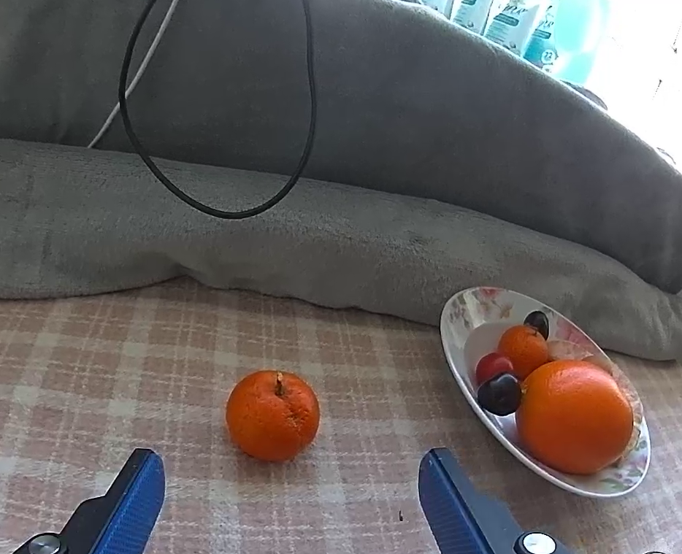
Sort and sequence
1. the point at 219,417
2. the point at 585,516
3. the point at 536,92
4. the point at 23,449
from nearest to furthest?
the point at 23,449
the point at 219,417
the point at 585,516
the point at 536,92

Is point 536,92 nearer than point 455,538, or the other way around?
point 455,538

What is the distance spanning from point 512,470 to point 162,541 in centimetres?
19.5

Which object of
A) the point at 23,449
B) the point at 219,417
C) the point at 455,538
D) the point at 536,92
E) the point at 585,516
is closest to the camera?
the point at 455,538

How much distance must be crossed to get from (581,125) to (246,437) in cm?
32.8

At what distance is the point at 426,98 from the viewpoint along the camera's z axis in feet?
0.905

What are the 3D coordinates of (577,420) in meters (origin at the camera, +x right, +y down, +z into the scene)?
(0.127, 0.071, 0.205)

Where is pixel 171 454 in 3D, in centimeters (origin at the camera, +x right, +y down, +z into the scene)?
(-7.3, 7.6, 17.4)

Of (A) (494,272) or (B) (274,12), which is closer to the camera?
(B) (274,12)

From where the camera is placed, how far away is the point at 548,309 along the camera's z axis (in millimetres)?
338

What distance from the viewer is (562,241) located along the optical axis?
35.6cm

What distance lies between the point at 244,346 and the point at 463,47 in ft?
0.766

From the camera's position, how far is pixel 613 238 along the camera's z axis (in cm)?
38.3

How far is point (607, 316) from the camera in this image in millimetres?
381

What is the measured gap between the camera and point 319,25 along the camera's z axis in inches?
9.23

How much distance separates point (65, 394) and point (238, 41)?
8.29 inches

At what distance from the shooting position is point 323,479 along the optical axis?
0.628 ft

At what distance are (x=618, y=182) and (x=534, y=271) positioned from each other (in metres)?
0.128

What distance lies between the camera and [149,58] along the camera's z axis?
0.218m

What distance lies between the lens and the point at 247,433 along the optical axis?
0.176 metres

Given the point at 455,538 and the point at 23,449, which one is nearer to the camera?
the point at 455,538

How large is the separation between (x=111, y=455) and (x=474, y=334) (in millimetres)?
235

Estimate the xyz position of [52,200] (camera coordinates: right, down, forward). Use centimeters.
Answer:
(-16.1, -4.9, 21.5)
